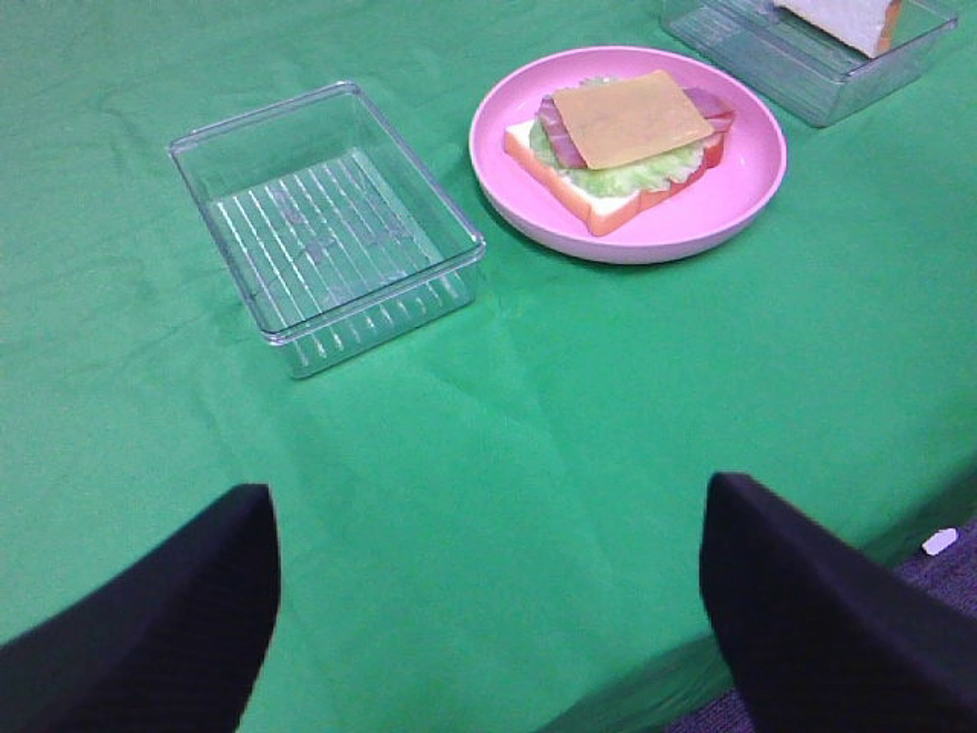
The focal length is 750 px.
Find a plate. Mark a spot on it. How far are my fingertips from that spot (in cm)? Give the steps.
Where the fingertips would meet: at (485, 531), depth ~ 12.1 cm
Plate: at (699, 217), depth ~ 49.6 cm
Ahead = object depth - fingertip depth = 49.6 - 12.1 = 37.5 cm
Right of the fingertips ~ 14.1 cm
Down from the fingertips ~ -10.8 cm
Straight-line distance = sqrt(ahead**2 + right**2 + down**2) = sqrt(37.5**2 + 14.1**2 + (-10.8)**2) = 41.5 cm
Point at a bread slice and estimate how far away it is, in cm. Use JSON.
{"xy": [863, 23], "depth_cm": 60.0}
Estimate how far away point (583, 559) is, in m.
0.363
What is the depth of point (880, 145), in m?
0.544
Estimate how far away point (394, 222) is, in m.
0.507
